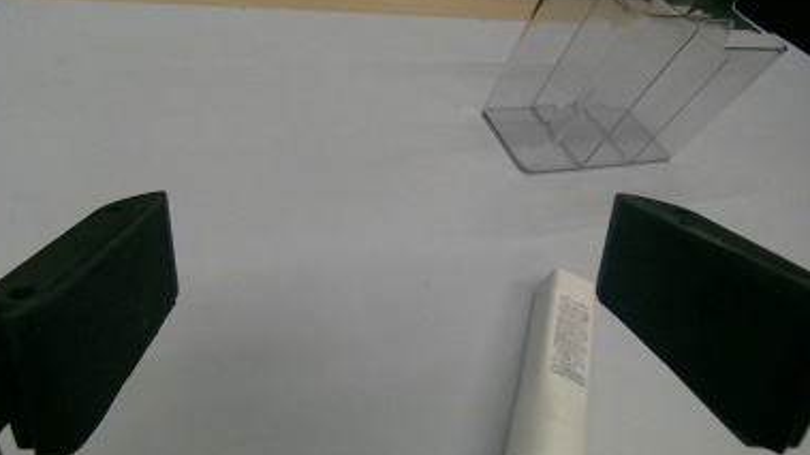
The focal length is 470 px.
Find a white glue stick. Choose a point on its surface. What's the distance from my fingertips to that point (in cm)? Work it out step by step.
Where the fingertips would meet: at (398, 215), depth ≈ 11.2 cm
White glue stick: at (548, 436), depth ≈ 15.1 cm
Ahead = object depth - fingertip depth = 15.1 - 11.2 = 3.9 cm
Right of the fingertips ≈ 5.3 cm
Down from the fingertips ≈ 7.3 cm
Straight-line distance = sqrt(ahead^2 + right^2 + down^2) = sqrt(3.9^2 + 5.3^2 + 7.3^2) = 9.8 cm
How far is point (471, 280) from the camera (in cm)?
21.6
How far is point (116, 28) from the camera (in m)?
0.274
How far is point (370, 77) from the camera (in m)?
0.300
